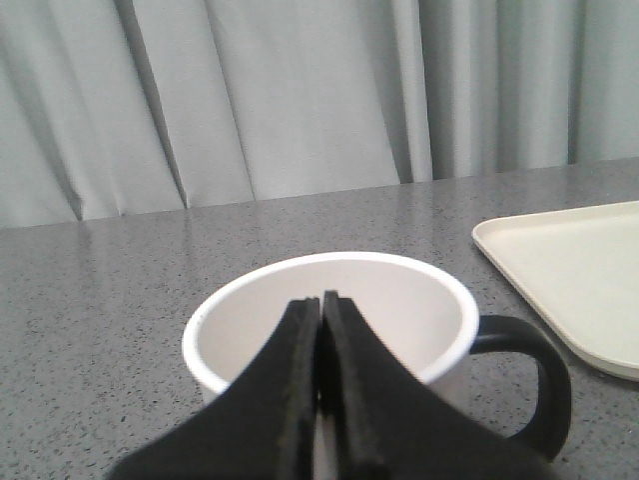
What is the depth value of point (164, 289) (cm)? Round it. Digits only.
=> 41
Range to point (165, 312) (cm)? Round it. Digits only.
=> 37
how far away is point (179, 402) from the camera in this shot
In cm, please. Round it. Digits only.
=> 27
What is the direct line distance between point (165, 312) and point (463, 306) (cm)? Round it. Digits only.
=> 26
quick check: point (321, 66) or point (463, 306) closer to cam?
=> point (463, 306)
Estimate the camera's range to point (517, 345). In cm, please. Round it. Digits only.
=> 17
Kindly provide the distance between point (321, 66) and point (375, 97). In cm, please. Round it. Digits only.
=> 8
